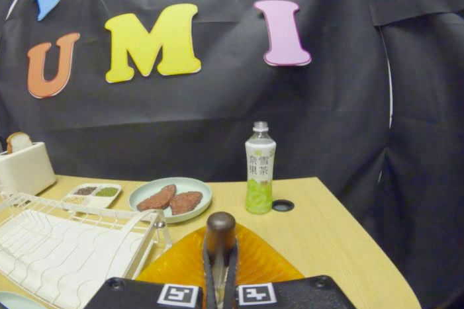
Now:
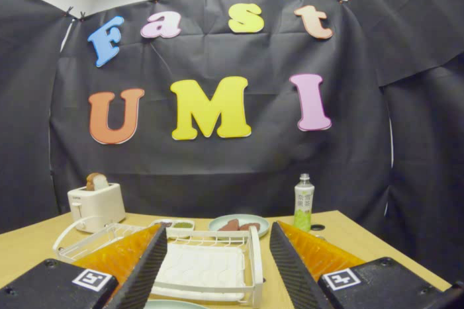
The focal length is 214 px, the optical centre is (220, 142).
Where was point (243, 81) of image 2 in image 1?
[192, 7]
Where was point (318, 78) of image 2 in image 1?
[293, 5]
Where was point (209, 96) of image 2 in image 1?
[148, 29]
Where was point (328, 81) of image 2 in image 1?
[307, 11]
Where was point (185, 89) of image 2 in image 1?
[121, 24]
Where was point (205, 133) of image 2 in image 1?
[143, 72]
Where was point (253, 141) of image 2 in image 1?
[204, 78]
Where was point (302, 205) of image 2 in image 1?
[256, 172]
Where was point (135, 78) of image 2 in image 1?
[72, 24]
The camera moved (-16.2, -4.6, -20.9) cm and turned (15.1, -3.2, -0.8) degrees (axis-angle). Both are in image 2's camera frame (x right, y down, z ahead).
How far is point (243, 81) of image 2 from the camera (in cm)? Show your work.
Match in image 1: (192, 7)
Lens distortion: too large to triangulate
Depth ≈ 95.4 cm
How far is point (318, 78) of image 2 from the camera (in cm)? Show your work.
Match in image 1: (293, 5)
Lens distortion: too large to triangulate
Depth ≈ 92.3 cm
